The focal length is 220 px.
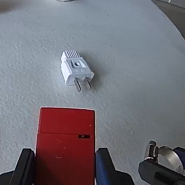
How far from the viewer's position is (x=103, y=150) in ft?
0.385

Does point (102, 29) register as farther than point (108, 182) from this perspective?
Yes

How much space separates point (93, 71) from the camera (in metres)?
0.277

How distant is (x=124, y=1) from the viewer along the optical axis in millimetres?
444

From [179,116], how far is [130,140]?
3.75 inches

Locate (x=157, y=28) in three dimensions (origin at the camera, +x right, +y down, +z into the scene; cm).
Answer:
(13.4, -12.8, 41.7)

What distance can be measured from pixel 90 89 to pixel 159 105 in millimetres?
96

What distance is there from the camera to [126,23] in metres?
0.383

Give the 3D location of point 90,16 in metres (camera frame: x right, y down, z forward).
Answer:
(-0.001, -0.128, 0.356)

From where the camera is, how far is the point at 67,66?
0.243 metres

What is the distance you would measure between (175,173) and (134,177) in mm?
66

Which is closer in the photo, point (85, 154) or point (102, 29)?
point (85, 154)

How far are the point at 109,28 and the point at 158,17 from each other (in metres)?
0.169

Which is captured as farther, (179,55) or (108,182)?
(179,55)

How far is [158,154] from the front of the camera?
20.1 centimetres

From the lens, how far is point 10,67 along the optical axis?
237mm

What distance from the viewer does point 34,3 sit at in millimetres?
333

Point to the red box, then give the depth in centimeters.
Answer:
(64, 163), 11.3 centimeters
